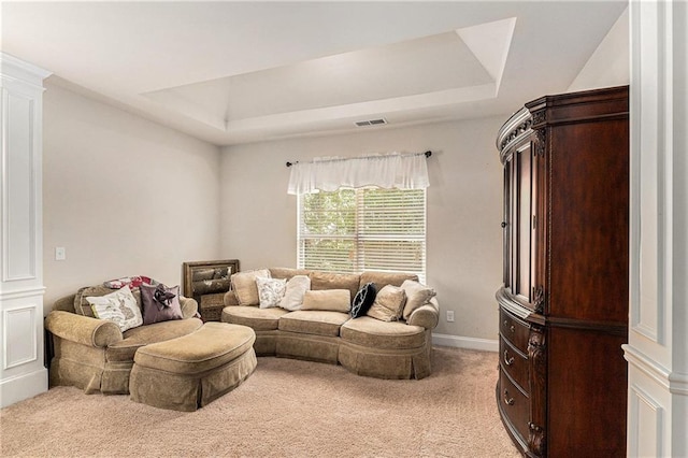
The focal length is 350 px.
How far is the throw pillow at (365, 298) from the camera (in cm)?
375.4
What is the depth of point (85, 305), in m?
3.221
